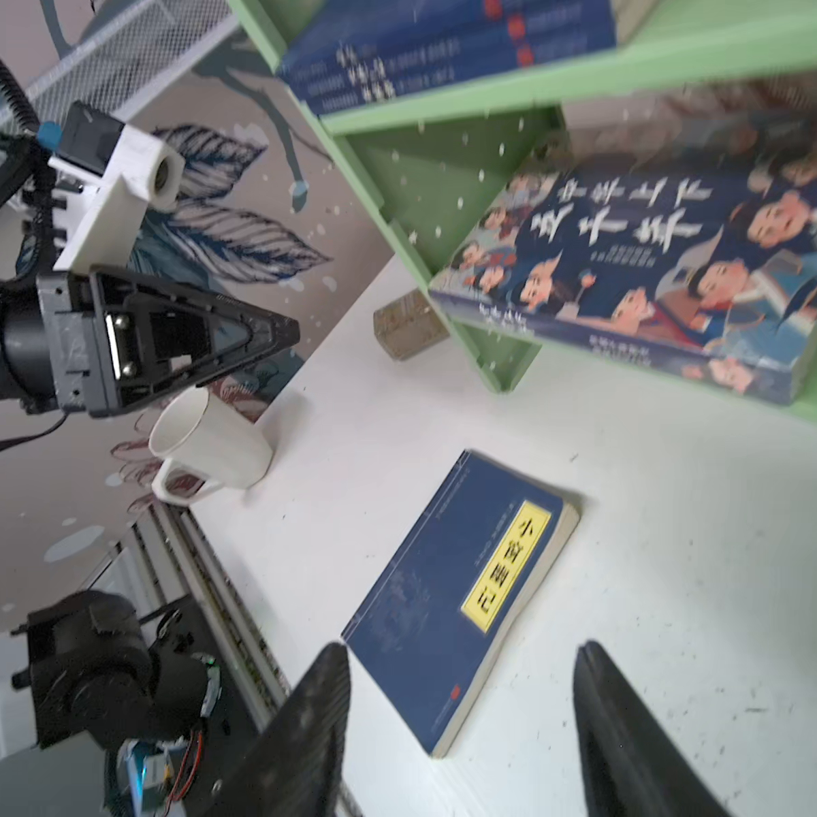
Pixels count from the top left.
Q1. If the yellow label @ (x=488, y=594) were slid straight toward the cartoon book @ (x=670, y=253), would it move right or left across the image?
A1. right

Q2. To crop the cartoon book @ (x=670, y=253) out of the photo while keeping the yellow label @ (x=488, y=594), which edge should you trim from: bottom or top?
A2. top

Q3. With y measured upward from the image's bottom edge, is the y of the yellow label @ (x=488, y=594) greater than the y of the cartoon book @ (x=670, y=253)?
A3. no

Q4. If the cartoon book @ (x=670, y=253) were turned to face the yellow label @ (x=488, y=594), would it be facing to the right or left in the photo?
A4. left

